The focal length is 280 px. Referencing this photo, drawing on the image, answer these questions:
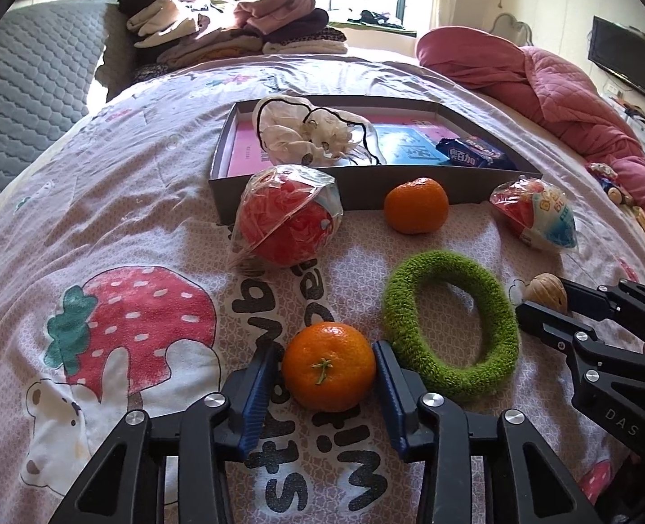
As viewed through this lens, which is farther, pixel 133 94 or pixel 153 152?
pixel 133 94

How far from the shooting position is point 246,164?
0.780 feet

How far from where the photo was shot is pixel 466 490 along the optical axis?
39mm

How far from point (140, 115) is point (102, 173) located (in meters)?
0.232

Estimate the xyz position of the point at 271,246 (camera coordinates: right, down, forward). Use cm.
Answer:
(-2.3, -0.7, 12.3)

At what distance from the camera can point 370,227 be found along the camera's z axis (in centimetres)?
17.6

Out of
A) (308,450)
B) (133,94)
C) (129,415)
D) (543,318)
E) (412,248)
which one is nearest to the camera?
(129,415)

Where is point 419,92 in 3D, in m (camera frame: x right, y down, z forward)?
(0.209, -0.375, 0.500)

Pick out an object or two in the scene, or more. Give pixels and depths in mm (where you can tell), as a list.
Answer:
- dark blue snack packet [473,153]: 221 mm
- fuzzy green fabric ring [451,322]
- pink strawberry-print bedspread [120,219]: 190 mm
- clear plastic bag [284,219]
- green stem scar [323,367]: 95 mm

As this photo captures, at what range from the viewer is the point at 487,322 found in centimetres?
12.1

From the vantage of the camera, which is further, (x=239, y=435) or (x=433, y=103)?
(x=433, y=103)

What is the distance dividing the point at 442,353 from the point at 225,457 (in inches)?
4.08

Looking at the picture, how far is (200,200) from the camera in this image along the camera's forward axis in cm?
19.9

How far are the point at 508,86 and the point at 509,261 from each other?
834 mm

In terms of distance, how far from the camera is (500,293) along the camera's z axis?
120 mm

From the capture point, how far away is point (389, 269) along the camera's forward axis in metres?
0.150

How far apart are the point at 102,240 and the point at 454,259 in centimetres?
24.8

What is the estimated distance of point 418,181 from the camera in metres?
0.156
